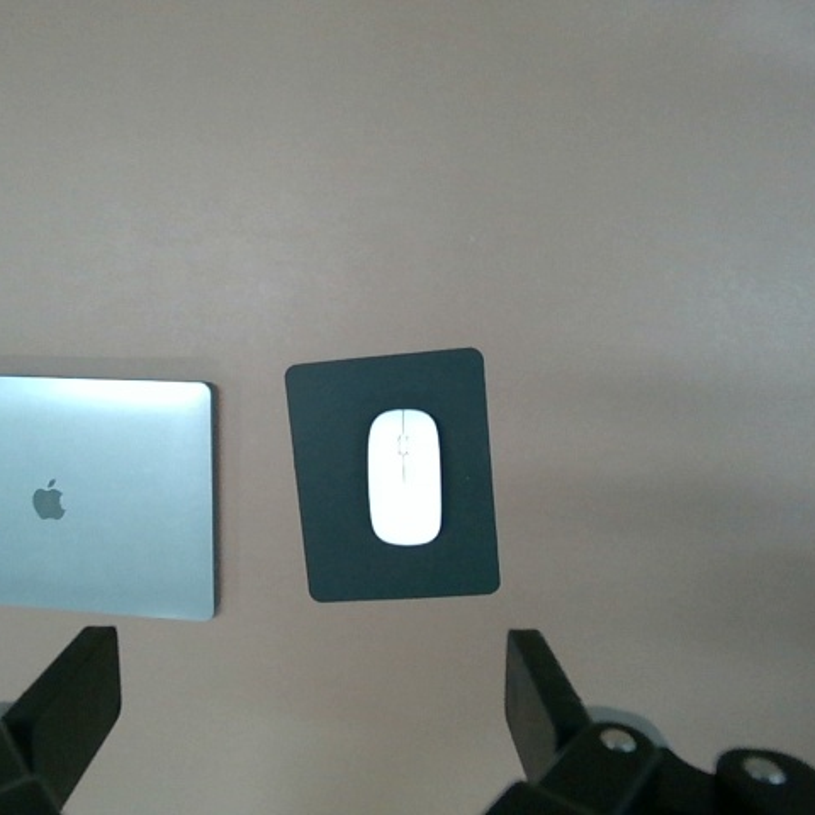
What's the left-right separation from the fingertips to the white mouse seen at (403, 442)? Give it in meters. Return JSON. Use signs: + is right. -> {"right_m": 0.049}
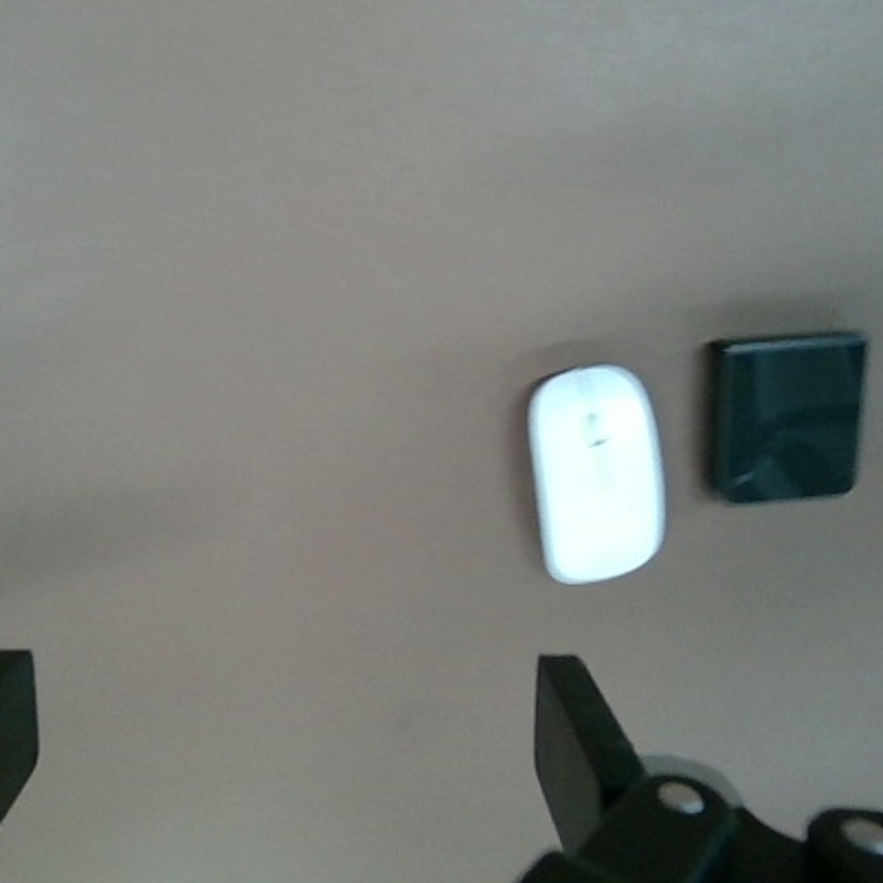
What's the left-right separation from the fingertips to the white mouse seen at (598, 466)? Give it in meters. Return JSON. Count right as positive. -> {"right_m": 0.134}
